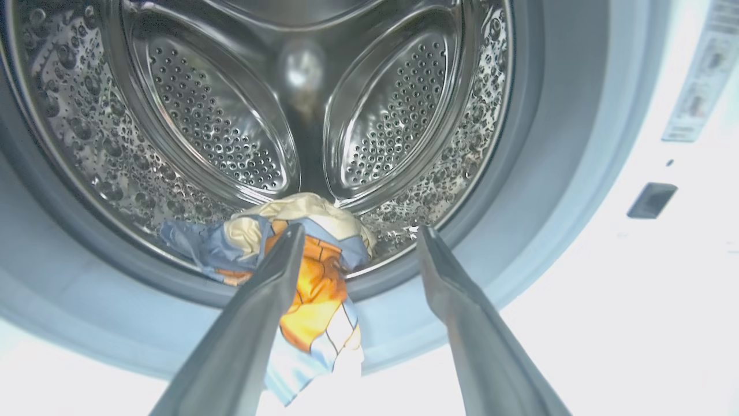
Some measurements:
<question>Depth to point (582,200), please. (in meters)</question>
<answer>0.123m</answer>
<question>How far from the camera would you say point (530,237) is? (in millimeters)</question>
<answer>141mm</answer>
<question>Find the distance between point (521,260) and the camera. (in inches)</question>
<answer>5.7in</answer>
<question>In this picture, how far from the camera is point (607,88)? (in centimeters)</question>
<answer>9.7cm</answer>
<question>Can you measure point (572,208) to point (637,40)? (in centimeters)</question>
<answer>6.8cm</answer>
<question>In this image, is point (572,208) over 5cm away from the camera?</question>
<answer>Yes</answer>
